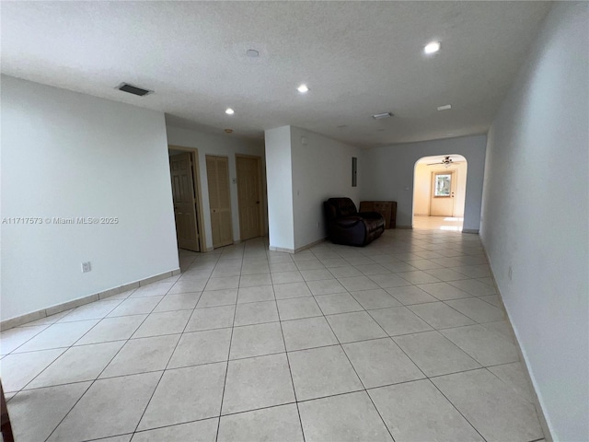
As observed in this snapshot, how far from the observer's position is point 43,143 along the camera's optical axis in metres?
2.51

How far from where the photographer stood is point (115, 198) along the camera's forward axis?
306cm

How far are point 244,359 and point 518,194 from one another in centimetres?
270

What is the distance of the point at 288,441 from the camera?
1.25 meters

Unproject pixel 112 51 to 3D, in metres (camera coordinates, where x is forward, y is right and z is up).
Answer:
(1.94, -1.45, 1.36)

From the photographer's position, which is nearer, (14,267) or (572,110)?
(572,110)

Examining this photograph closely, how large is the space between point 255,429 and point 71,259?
2.80 m

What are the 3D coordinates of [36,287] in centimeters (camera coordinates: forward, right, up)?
(253, -269, -69)

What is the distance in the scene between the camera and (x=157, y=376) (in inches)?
67.7

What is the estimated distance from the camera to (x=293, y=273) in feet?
12.2

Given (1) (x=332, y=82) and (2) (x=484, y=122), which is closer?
(1) (x=332, y=82)

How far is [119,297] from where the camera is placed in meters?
3.03

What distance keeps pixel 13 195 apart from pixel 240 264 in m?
2.75

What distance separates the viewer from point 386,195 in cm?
746

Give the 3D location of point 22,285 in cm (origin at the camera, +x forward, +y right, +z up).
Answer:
(244, -273, -65)

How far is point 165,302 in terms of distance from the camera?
9.41 ft

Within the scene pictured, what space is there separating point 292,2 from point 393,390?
248 centimetres

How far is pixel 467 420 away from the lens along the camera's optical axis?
4.36ft

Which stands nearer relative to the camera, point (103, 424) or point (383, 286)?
point (103, 424)

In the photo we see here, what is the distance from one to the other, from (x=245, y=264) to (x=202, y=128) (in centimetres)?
263

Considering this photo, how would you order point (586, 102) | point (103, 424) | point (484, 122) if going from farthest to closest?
point (484, 122), point (103, 424), point (586, 102)

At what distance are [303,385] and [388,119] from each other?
4.03m

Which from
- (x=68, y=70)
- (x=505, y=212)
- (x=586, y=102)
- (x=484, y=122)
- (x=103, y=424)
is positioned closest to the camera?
(x=586, y=102)
